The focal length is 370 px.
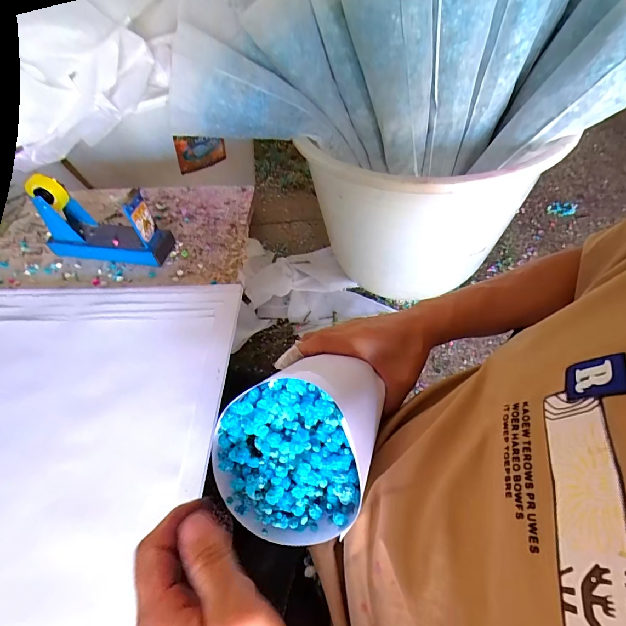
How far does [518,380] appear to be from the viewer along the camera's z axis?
0.771 feet

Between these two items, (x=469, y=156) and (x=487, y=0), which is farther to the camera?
(x=469, y=156)

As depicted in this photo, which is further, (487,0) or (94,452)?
(487,0)

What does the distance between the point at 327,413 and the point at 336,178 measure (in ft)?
2.424

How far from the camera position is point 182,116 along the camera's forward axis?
34.67 inches

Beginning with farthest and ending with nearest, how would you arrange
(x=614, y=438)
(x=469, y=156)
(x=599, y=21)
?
(x=469, y=156) > (x=599, y=21) > (x=614, y=438)

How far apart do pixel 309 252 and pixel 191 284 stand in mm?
974

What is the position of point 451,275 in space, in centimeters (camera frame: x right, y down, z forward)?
(44.4, -12.0, 118.7)

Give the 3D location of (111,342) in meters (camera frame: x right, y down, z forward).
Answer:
(-0.278, 0.041, 0.512)

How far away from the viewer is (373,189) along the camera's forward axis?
0.842 m

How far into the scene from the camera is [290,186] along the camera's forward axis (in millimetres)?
1871

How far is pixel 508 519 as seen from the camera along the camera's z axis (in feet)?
0.631

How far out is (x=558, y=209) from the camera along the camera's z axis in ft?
5.147

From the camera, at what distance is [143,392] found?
0.468m

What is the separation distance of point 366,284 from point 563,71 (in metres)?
0.731

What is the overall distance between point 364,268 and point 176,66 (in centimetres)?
72.7

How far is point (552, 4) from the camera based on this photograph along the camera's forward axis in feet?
2.904

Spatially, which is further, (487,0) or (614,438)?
(487,0)

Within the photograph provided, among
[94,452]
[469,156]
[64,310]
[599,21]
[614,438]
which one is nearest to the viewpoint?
[614,438]

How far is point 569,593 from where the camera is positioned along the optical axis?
0.154 meters

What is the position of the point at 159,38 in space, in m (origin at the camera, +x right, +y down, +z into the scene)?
(-0.409, -0.730, 0.986)

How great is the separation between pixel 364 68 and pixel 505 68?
1.126ft

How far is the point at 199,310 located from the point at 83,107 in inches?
27.50
